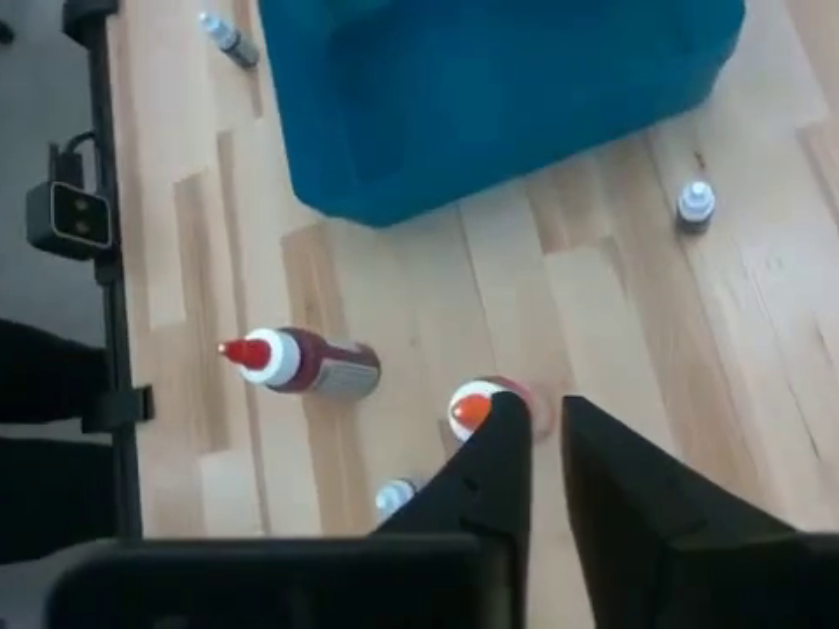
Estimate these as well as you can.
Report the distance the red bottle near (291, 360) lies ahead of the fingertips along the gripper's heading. 16.1 centimetres
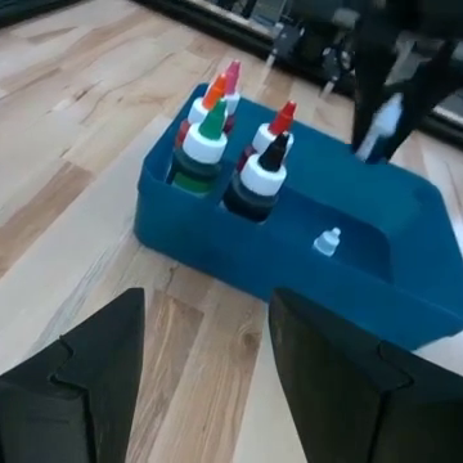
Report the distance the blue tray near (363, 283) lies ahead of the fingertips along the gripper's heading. 15.4 centimetres
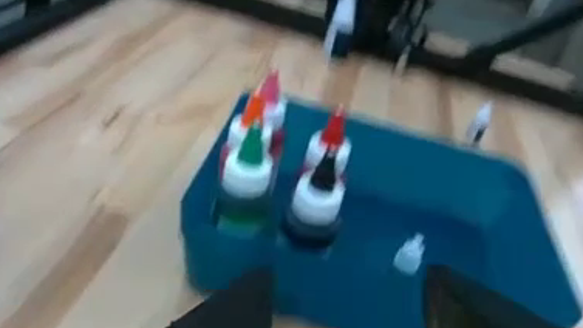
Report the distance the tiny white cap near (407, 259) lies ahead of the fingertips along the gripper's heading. 22.0 centimetres
